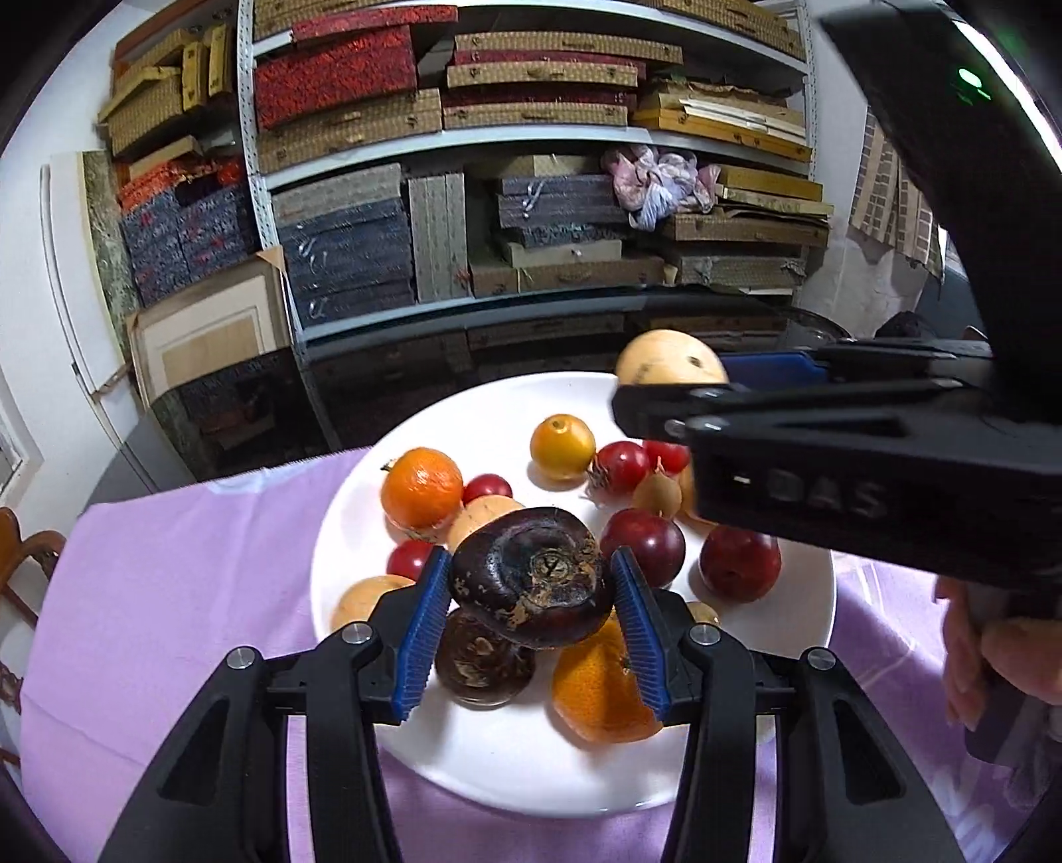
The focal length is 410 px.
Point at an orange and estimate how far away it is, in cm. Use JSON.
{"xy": [598, 689], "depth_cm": 11.7}
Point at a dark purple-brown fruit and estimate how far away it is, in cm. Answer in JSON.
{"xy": [532, 583], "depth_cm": 10.6}
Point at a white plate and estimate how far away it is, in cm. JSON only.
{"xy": [504, 764], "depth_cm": 11.6}
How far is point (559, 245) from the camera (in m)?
1.11
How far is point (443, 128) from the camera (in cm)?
83.0
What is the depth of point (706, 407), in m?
0.09
